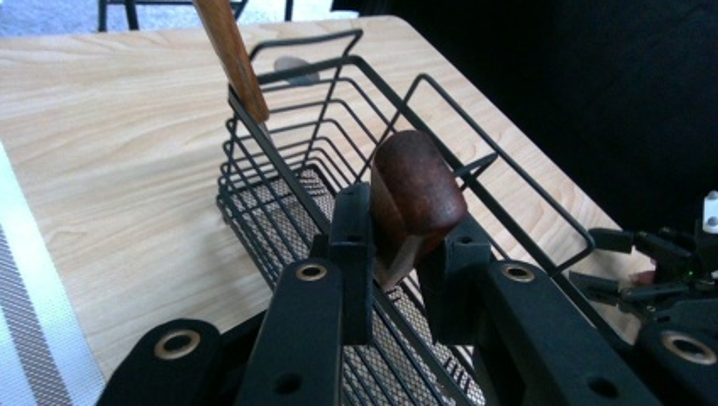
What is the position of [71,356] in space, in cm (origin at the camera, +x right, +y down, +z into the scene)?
(-14.8, 7.9, 18.8)

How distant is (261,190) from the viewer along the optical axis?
28.1 centimetres

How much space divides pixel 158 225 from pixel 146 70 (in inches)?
6.27

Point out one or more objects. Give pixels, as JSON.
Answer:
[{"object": "wire basket", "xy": [339, 159]}]

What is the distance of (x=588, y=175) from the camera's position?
1166 mm

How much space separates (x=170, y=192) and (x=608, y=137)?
4.046 ft

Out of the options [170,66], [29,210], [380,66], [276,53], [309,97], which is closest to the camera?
[29,210]

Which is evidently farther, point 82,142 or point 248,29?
point 248,29

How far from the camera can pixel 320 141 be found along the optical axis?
344 mm

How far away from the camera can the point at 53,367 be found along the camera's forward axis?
18.3 centimetres

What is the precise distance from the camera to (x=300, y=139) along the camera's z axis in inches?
13.42

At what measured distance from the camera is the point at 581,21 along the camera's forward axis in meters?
1.074

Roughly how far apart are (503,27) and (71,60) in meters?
1.295

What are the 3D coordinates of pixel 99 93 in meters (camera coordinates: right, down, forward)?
(-0.204, -0.086, 0.286)

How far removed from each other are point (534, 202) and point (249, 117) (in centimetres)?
35.4

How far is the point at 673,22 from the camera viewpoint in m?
0.928

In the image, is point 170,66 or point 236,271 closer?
point 236,271

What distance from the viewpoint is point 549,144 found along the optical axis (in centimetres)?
123.6
